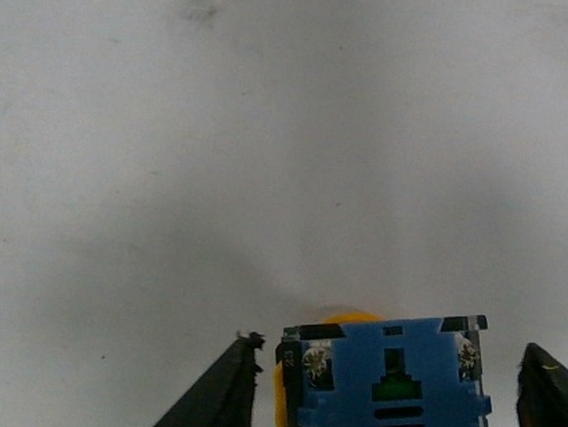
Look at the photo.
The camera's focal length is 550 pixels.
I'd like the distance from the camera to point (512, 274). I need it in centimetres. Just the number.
16.0
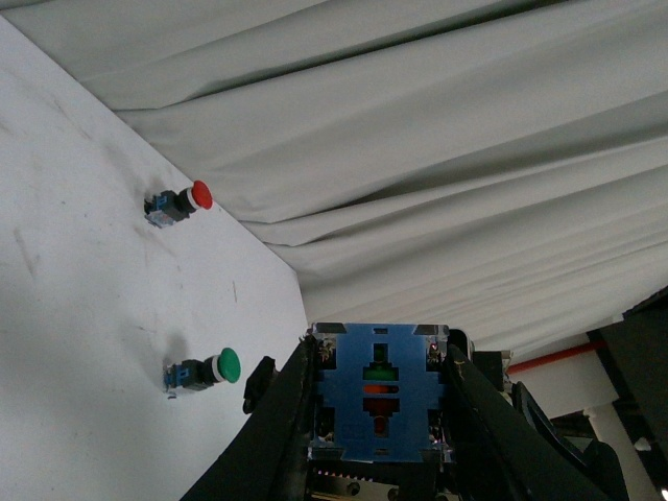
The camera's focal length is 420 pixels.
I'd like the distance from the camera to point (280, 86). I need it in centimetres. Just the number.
48.9
